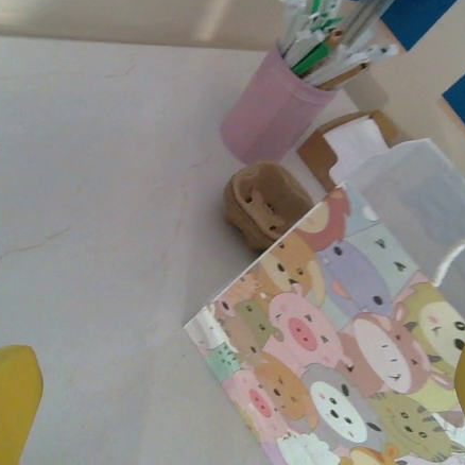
The pink cup at column 276, row 108 is how far from the bag at column 336, row 340? I need it in millimeters. Use a full sentence.
The estimated distance from the pink cup at column 276, row 108 to the bag at column 336, row 340 is 329 mm.

Can I get the width of the pink cup? I need it in millimeters. Use a full sentence.
The true width of the pink cup is 95 mm.

Which is further off, the pink cup or the bag at column 336, row 340? Use a full sentence.
As for the pink cup and the bag at column 336, row 340, the farther away is the pink cup.

